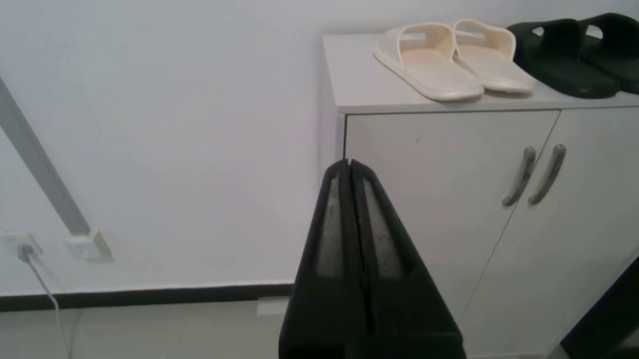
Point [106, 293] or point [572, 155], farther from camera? point [106, 293]
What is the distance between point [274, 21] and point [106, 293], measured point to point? approx. 0.783m
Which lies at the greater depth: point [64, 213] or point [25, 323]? point [25, 323]
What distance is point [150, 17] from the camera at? approx. 0.510m
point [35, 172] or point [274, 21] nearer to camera point [274, 21]
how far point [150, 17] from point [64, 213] approx. 0.447m
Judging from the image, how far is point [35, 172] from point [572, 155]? approx. 0.853m
